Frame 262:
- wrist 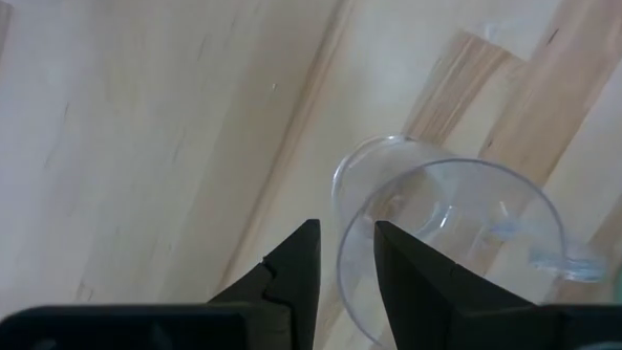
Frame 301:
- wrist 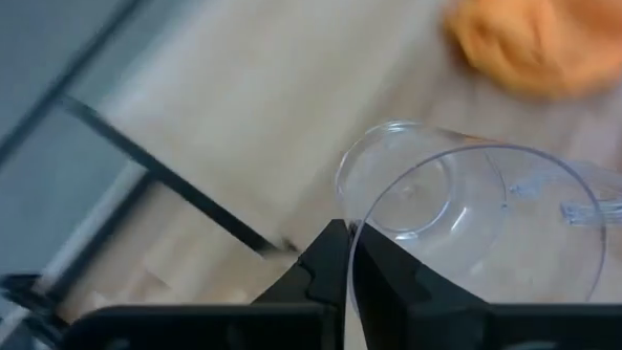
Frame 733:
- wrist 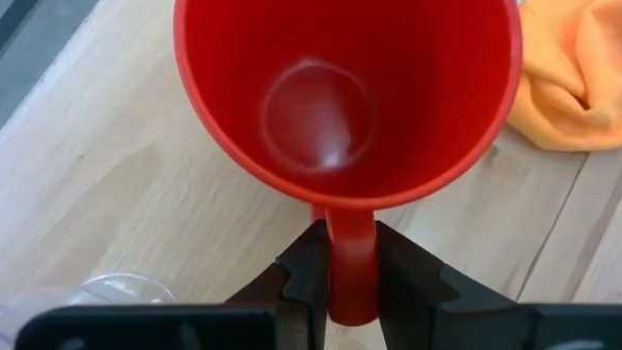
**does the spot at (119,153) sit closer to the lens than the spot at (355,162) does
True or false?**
False.

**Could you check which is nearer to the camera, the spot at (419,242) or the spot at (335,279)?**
Closer: the spot at (335,279)

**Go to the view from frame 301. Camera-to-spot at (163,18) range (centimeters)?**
I'd estimate 153.3 cm.

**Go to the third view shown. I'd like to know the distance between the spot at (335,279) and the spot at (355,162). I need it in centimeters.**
~6.9 cm

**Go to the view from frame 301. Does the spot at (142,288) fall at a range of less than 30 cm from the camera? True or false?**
False.

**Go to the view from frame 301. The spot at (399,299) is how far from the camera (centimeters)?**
Approximately 6.0 cm.

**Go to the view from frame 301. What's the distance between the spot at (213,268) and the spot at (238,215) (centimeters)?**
They're about 17.0 cm apart.

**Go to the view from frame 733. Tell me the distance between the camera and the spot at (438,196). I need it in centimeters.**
Depth: 32.7 cm.

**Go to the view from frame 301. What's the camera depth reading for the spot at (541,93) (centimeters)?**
The spot at (541,93) sits about 41.1 cm away.

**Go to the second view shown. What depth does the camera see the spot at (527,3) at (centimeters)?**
It's about 44.3 cm away.

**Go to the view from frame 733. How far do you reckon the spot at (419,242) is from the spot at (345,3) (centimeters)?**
approx 25.2 cm

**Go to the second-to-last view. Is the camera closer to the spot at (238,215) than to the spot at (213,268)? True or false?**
True.

